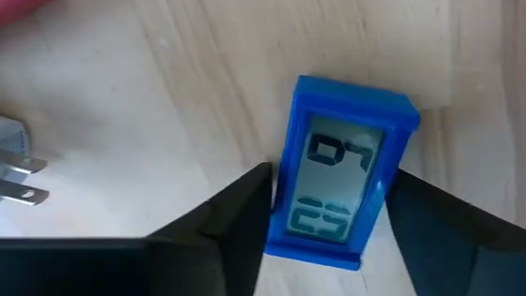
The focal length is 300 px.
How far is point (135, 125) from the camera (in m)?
0.093
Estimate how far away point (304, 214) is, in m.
0.093
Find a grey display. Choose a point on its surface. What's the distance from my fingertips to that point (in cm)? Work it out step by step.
Where the fingertips would meet: at (329, 182), depth ≈ 11.0 cm
Grey display: at (342, 174), depth ≈ 8.6 cm
Forward = object depth - fingertip depth = 8.6 - 11.0 = -2.4 cm
Right of the fingertips ≈ 0.1 cm
Down from the fingertips ≈ -0.6 cm
Straight-line distance = √(forward² + right² + down²) = √((-2.4)² + 0.1² + (-0.6)²) = 2.5 cm
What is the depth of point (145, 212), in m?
0.109
